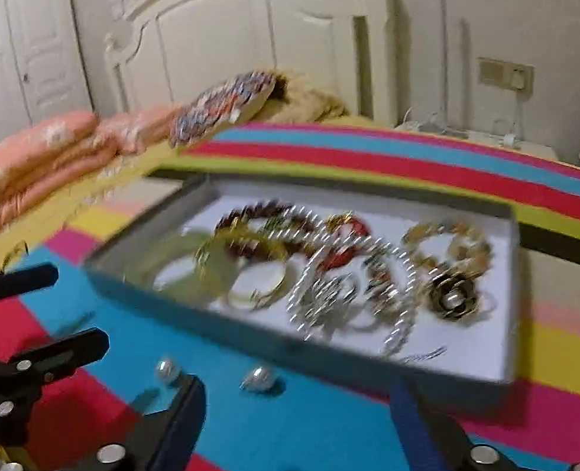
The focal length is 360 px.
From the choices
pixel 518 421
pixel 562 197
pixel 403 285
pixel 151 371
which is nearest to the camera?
pixel 518 421

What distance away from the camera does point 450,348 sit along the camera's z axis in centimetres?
17.4

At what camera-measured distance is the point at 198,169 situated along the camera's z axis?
1.583 ft

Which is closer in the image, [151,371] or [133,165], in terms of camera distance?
[151,371]

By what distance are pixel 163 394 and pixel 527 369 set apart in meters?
0.199

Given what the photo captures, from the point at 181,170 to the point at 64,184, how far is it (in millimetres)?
930

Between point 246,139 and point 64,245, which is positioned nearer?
point 64,245

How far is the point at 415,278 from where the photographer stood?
0.219 metres

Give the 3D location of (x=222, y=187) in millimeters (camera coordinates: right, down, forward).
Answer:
(-69, -50, 372)

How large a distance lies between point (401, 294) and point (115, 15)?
7.109 ft

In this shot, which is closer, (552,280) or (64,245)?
(552,280)

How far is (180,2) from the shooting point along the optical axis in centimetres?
131.2

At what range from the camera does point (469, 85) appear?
38.36 inches

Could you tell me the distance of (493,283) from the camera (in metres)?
0.211

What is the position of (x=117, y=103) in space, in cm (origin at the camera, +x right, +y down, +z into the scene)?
(-98.7, -80.3, 186.4)

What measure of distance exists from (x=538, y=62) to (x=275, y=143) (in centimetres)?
88.5

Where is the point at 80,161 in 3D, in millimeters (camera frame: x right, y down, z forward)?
(-777, -306, 1187)

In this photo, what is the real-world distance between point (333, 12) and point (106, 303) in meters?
1.157

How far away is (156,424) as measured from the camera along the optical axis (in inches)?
2.99

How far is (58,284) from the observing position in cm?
29.1

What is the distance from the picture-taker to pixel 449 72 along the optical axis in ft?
3.253

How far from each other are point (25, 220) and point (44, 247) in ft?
2.608

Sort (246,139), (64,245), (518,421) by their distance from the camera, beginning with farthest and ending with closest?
1. (246,139)
2. (64,245)
3. (518,421)
